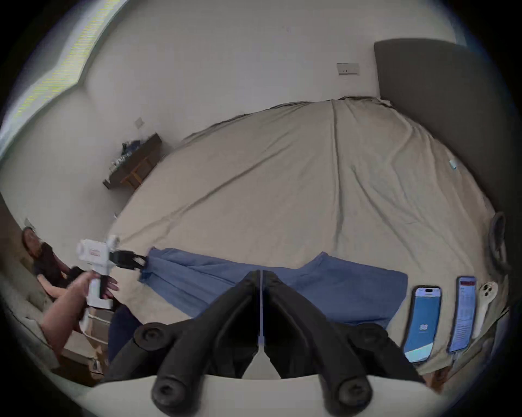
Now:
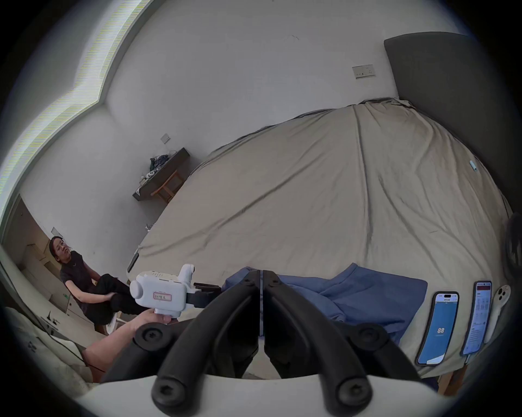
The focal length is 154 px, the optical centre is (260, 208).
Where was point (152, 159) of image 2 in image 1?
[124, 144]
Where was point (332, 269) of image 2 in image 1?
[298, 258]
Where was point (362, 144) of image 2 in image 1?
[337, 135]
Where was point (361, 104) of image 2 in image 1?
[340, 100]
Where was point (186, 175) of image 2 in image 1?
[157, 162]
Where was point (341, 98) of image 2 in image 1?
[321, 92]
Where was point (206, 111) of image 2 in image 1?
[182, 96]
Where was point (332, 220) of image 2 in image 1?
[300, 207]
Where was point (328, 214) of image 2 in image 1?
[295, 200]
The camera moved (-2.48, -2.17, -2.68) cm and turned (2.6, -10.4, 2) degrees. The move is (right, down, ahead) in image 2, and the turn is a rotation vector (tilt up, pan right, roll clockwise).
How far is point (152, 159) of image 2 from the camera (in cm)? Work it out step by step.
Same point in image 1: (124, 144)
Lens distortion: too large to triangulate
Depth ≈ 185.0 cm
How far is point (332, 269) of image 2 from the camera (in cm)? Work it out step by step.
Same point in image 1: (298, 258)
Lens distortion: too large to triangulate
Depth ≈ 30.0 cm
